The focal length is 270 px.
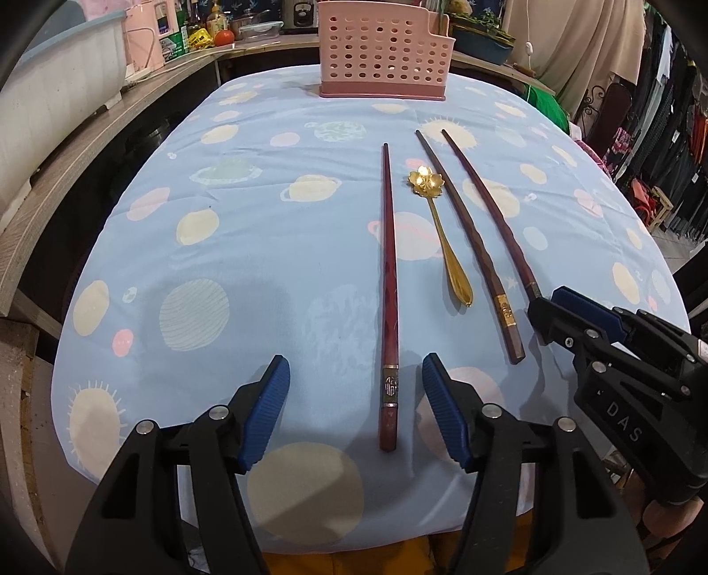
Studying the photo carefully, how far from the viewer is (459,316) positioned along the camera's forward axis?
5.54 inches

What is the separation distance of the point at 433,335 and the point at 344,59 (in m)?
0.345

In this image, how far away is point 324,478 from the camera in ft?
0.318

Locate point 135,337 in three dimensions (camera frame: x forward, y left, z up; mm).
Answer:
(123, 133, -31)

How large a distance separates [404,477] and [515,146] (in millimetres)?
345

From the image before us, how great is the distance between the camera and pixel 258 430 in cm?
7.7

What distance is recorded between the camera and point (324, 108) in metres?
0.275

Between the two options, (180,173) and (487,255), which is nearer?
(487,255)

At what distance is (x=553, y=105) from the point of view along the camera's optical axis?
0.708m

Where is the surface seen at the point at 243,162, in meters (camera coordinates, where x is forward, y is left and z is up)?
(0.211, 0.099, 0.111)

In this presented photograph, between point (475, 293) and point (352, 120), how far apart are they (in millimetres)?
224

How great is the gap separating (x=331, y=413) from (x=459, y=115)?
1.183 feet

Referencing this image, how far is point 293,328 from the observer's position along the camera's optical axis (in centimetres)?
13.4

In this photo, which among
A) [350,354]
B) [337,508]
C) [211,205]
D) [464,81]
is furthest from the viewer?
[464,81]

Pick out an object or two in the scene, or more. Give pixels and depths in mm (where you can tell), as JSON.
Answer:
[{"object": "pink perforated plastic utensil holder", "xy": [386, 51]}, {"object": "worktop", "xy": [266, 248], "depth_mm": 160}, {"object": "flower-shaped bowl", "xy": [443, 230], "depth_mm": 174}, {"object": "gold band", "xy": [505, 310]}]

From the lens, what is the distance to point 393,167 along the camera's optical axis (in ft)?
0.688

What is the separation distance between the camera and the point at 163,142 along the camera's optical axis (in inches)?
9.93

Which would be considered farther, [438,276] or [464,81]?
[464,81]
